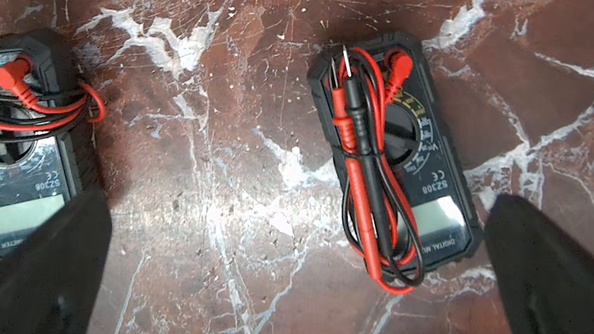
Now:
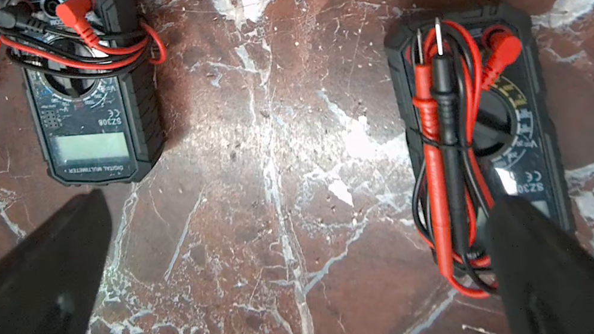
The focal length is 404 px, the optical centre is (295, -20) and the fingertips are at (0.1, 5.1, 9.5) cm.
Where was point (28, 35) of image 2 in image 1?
out of view
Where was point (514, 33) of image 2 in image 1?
[408, 54]
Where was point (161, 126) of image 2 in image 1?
[101, 186]
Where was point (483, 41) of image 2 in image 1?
[385, 63]
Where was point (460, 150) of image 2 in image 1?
[374, 158]
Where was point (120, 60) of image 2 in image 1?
[59, 119]
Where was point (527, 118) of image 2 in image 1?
[427, 125]
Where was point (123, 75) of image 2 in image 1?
[62, 134]
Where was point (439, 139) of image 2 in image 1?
[356, 151]
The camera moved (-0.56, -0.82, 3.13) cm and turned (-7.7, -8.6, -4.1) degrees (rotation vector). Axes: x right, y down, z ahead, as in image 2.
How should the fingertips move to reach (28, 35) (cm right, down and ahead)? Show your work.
In image 1: out of view, so can't triangulate
Depth by eye ≈ 20.9 cm
Right of the camera = (x − centre x) × depth ÷ focal length = (28 − 295) × 20.9 ÷ 404 = -13.8 cm
Down from the camera = (y − centre y) × depth ÷ focal length = (35 − (-20)) × 20.9 ÷ 404 = 2.8 cm
From the fingertips = (right, down, depth) − fingertips = (-13.8, 2.8, 20.9) − (0.1, 5.1, 9.5) = (-13.9, -2.3, 11.4) cm
Between the fingers? no
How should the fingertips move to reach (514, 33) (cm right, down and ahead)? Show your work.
In image 1: (408, 54)
Lens distortion: small
Corrected for the turn = (408, 54) rotated by (7.7, 8.6, 4.1) degrees = (470, 12)
Disparity in x = 470 − 514 = -44 px
Pixels from centre = 470 − 295 = 175 px
Depth = (focal length × move right − pixels from centre × move ahead) ÷ disparity = (404 × (-0.56) − 175 × 3.13) ÷ (-44) = (-226.24 − 547.75) ÷ (-44) = -773.99 ÷ (-44) = 17.6 cm
Right of the camera = (x − centre x) × depth ÷ focal length = (514 − 295) × 17.6 ÷ 404 = 9.5 cm
Down from the camera = (y − centre y) × depth ÷ focal length = (33 − (-20)) × 17.6 ÷ 404 = 2.3 cm
From the fingertips = (right, down, depth) − fingertips = (9.5, 2.3, 17.6) − (0.1, 5.1, 9.5) = (9.4, -2.8, 8.1) cm
Between the fingers? no
